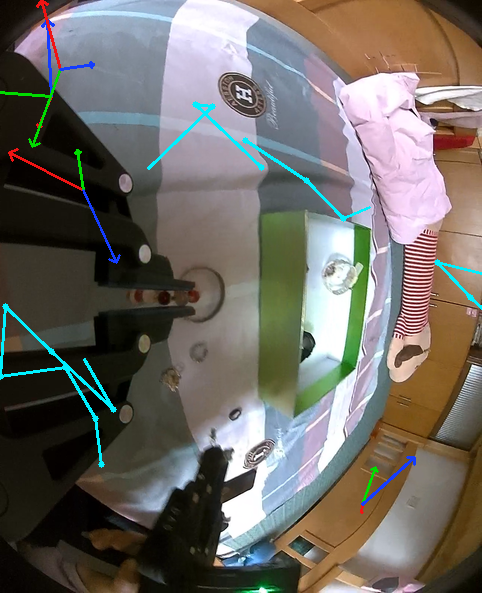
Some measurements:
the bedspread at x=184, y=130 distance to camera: 190 millimeters
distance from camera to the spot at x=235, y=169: 231 millimeters
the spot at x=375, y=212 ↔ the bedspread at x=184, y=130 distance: 552 millimeters
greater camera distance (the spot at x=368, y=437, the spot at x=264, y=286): the spot at x=368, y=437
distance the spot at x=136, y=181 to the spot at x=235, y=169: 113 millimeters
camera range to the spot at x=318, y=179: 341 millimeters
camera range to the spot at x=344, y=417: 670 millimeters
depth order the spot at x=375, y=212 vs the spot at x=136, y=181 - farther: the spot at x=375, y=212
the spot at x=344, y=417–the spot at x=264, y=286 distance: 664 millimeters
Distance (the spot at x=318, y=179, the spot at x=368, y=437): 1691 millimeters
